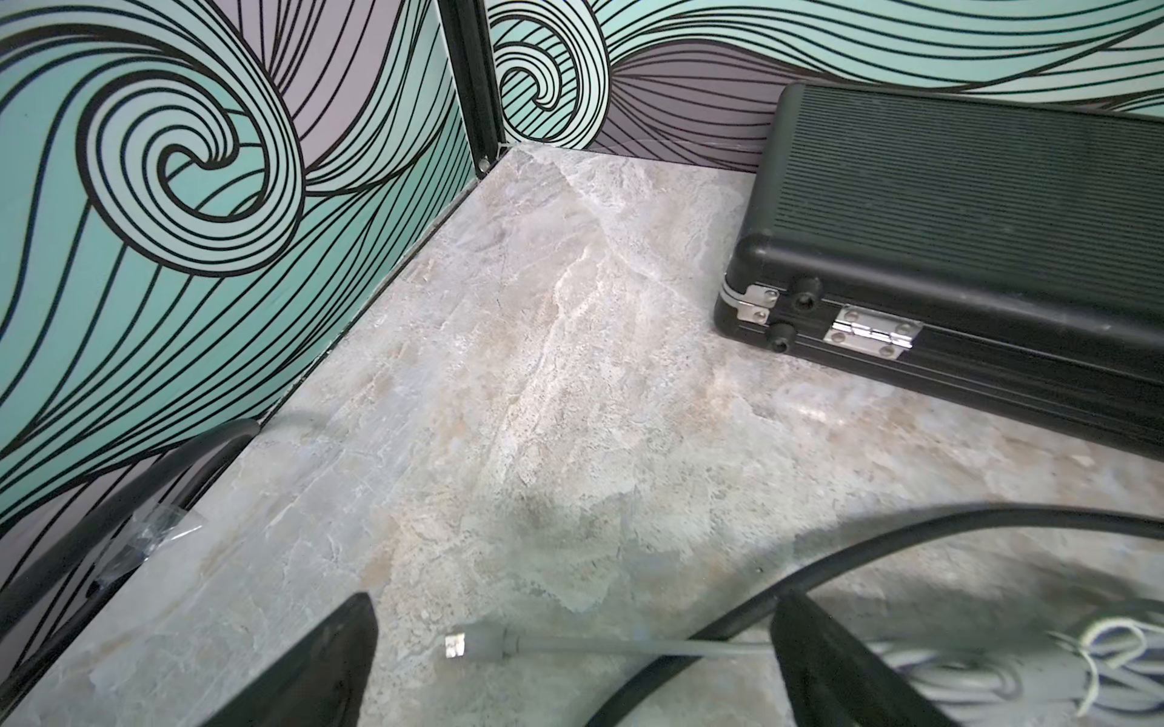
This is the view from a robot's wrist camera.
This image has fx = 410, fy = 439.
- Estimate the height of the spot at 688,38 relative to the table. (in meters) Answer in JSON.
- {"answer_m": 0.076}
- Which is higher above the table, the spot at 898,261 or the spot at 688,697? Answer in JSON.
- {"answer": "spot at 898,261"}
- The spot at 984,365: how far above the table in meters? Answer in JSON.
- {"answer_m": 0.035}
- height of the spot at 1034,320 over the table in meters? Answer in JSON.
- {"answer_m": 0.058}
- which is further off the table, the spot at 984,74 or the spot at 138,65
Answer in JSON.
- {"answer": "spot at 138,65"}
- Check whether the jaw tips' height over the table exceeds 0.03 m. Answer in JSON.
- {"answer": true}
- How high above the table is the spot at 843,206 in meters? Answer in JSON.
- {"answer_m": 0.062}
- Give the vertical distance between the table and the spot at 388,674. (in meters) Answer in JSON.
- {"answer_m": 0.000}
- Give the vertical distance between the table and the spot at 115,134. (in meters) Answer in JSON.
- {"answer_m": 0.119}
